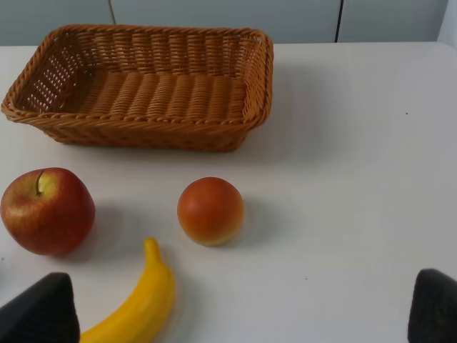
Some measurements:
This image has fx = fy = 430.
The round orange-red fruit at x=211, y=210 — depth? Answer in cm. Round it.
40 cm.
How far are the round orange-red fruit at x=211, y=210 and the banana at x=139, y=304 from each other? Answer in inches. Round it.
4 in.
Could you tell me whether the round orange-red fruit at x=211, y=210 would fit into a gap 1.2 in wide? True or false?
False.
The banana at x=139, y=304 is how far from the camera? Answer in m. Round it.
0.36 m.
